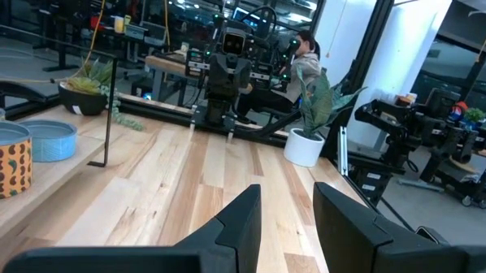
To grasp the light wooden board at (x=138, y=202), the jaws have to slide left.
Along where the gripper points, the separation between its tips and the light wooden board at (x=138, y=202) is 233 millimetres.
